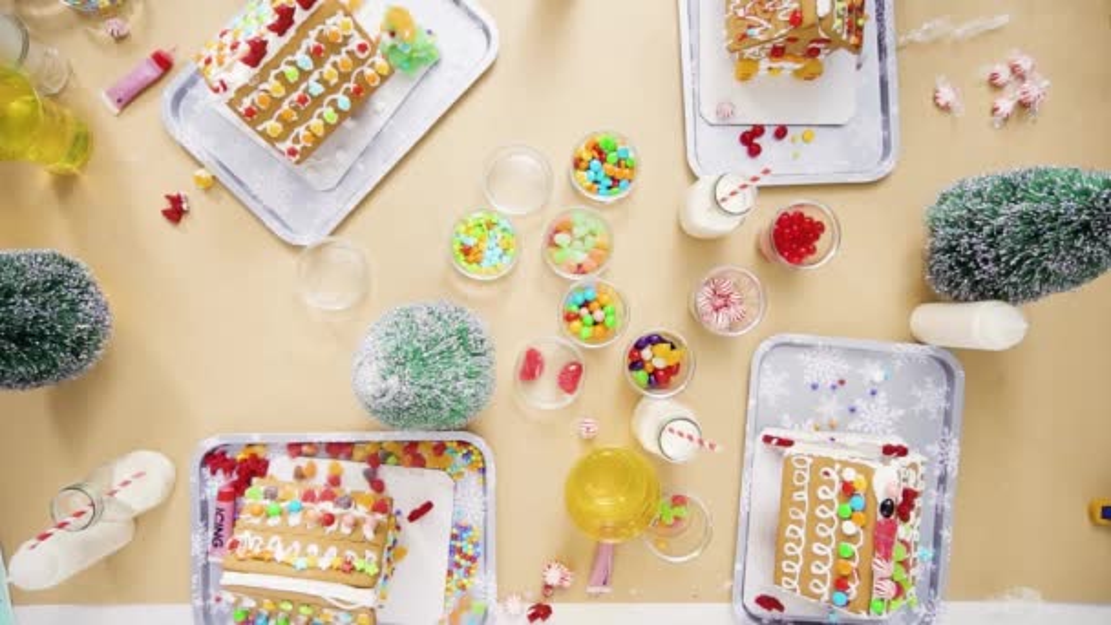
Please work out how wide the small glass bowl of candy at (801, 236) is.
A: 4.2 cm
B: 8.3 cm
B: 8.3 cm
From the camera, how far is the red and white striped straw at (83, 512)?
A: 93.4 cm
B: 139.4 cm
A: 93.4 cm
